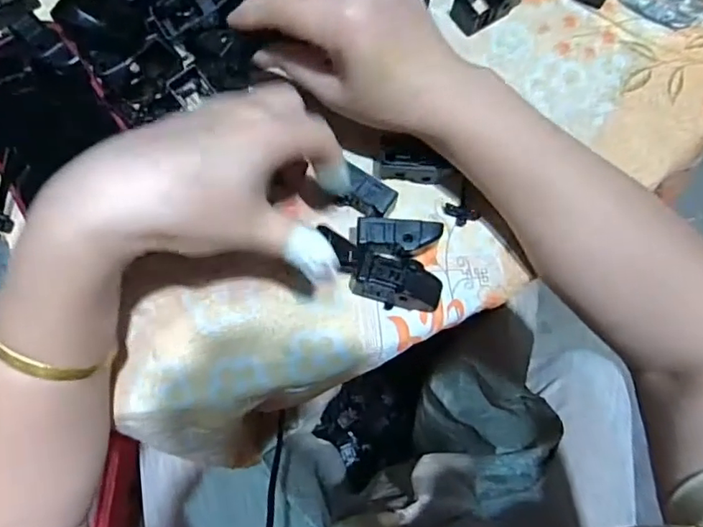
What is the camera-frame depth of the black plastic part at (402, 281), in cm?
31.7
